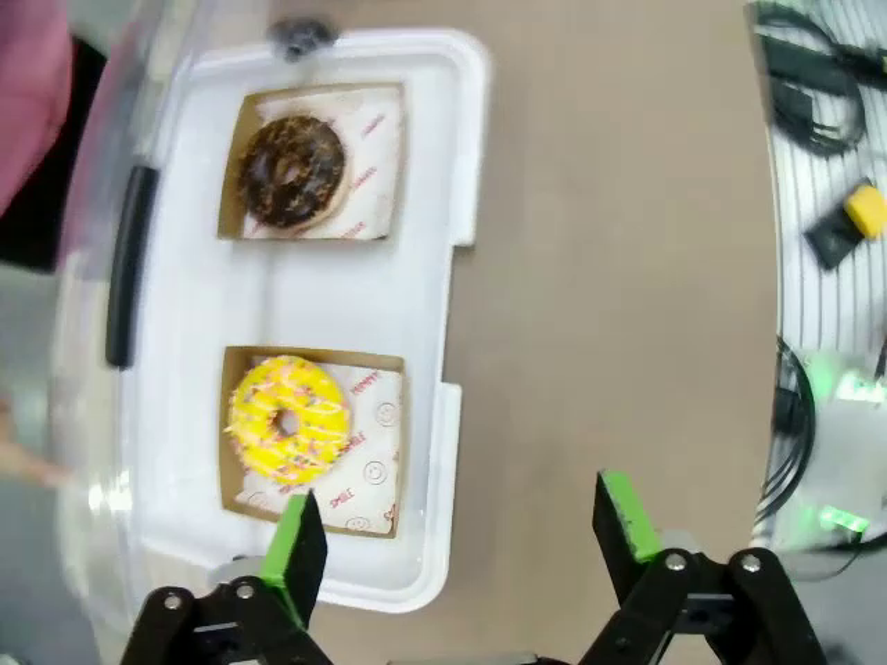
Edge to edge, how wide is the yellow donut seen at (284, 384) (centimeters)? Approximately 9.1 centimeters
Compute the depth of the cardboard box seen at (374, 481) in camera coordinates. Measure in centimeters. Approximately 36.9 centimeters
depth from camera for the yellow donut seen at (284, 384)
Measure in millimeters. Approximately 345 millimeters
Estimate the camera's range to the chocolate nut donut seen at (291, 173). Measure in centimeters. Approximately 36.0 centimeters
